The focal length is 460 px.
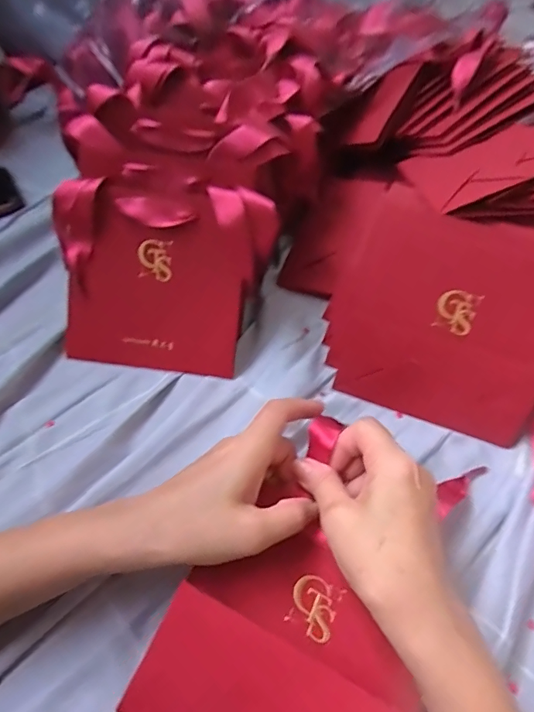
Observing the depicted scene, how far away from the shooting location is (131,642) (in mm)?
270

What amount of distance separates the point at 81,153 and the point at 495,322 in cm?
33.4

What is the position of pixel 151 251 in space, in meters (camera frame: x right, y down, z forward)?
(-0.091, -0.083, 0.361)

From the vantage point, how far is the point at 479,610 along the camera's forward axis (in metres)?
0.266

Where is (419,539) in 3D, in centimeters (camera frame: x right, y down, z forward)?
(7.5, 9.1, 22.7)

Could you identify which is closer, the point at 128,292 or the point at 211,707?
the point at 211,707

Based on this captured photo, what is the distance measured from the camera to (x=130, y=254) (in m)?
0.365

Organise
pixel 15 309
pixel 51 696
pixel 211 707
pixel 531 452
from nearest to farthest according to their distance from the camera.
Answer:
pixel 211 707, pixel 51 696, pixel 531 452, pixel 15 309

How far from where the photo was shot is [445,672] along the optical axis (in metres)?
0.199

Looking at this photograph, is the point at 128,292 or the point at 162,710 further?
the point at 128,292

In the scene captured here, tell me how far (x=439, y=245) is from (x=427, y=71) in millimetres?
229

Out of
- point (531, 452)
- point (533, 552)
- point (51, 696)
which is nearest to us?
point (51, 696)

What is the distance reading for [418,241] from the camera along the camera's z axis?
371 millimetres

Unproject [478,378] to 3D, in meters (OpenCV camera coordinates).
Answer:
(0.157, 0.016, 0.340)

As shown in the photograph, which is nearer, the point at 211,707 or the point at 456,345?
the point at 211,707

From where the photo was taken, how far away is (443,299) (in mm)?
334

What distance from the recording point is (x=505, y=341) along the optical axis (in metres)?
0.329

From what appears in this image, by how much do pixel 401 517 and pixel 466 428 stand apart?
0.153 metres

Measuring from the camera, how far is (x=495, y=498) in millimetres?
326

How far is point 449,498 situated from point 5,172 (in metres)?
0.537

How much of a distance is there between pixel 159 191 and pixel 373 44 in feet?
0.950

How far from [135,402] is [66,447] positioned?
59 mm

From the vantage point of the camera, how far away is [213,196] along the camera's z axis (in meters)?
0.324
